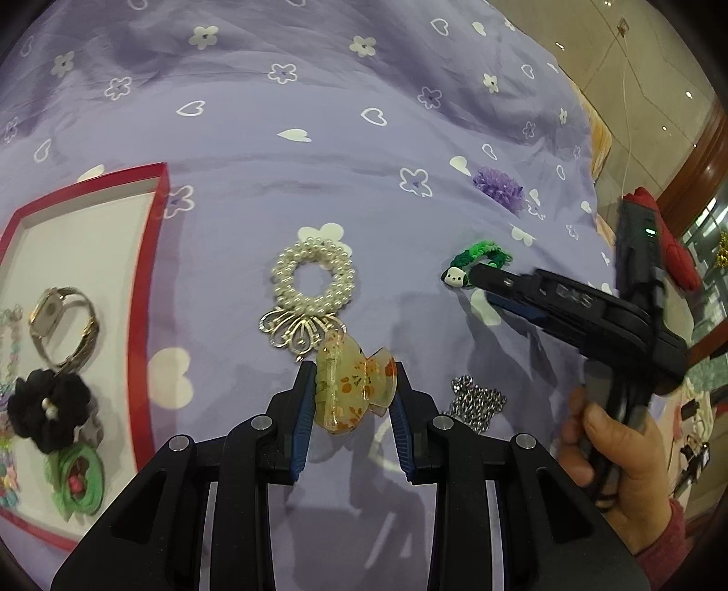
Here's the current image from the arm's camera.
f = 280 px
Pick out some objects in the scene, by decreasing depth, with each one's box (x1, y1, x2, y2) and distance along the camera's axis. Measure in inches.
- purple flower hair tie: [473, 167, 525, 215], 12.5 in
- pearl bracelet: [259, 237, 355, 361], 6.8 in
- silver chain: [445, 375, 506, 434], 6.7 in

